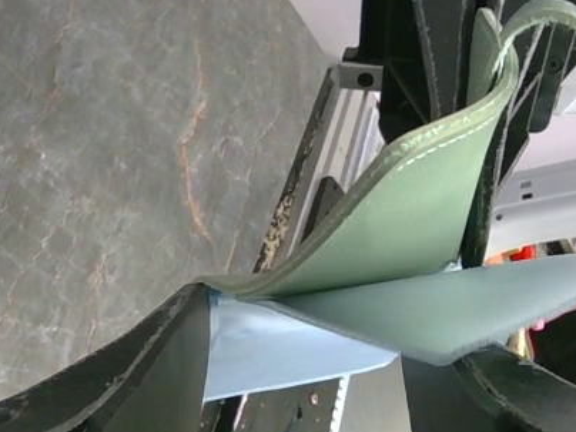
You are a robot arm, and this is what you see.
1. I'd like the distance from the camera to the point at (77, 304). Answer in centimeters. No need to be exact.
~38 centimeters
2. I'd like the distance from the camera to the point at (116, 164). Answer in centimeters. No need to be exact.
~43 centimeters
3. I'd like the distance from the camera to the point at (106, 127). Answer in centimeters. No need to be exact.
~43 centimeters
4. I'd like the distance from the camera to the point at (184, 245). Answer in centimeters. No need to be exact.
~47 centimeters
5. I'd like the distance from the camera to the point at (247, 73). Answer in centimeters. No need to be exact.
~59 centimeters
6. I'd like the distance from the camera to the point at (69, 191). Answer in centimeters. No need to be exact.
~39 centimeters
